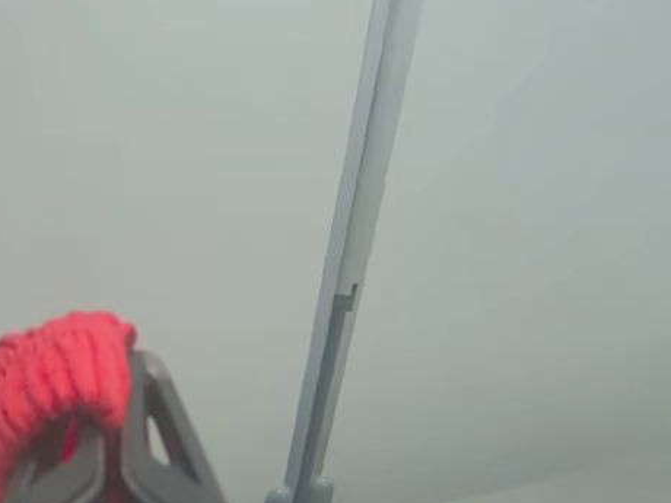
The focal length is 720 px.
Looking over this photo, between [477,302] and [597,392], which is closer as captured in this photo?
[477,302]

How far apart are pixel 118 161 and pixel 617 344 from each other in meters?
0.99

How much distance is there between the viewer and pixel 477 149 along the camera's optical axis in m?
0.97

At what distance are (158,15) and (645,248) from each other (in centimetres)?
94.1

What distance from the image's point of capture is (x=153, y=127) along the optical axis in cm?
66.4

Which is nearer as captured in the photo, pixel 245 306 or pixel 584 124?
pixel 245 306

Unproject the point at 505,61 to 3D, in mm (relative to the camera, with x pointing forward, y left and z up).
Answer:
(945, -190, 221)

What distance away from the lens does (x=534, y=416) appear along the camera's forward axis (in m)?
1.26

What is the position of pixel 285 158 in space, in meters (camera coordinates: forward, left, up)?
(0.787, 0.054, 0.100)

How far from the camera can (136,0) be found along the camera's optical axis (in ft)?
2.03

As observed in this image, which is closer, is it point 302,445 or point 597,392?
point 302,445

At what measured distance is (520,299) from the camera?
1.13 m

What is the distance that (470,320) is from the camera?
3.513 feet

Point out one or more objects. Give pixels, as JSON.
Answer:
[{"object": "ribbed red waistband", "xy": [45, 376]}]

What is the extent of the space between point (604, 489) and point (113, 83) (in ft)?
2.06

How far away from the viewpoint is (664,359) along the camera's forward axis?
147.6 centimetres

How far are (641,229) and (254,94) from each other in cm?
77.2

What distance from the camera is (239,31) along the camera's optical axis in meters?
0.70
